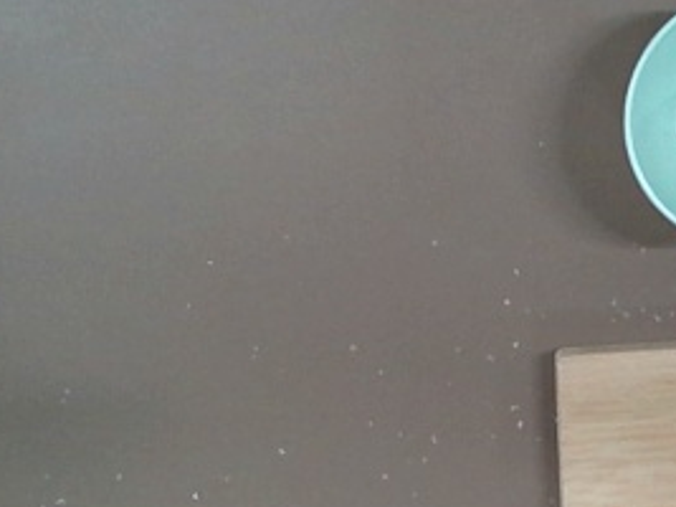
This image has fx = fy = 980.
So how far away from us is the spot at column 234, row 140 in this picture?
52 centimeters
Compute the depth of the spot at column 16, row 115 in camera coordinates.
53 centimeters
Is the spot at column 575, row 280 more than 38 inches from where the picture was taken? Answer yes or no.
no
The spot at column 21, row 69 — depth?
53 centimeters
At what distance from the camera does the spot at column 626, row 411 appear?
50 centimeters
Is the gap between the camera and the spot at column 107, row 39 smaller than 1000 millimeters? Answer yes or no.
yes
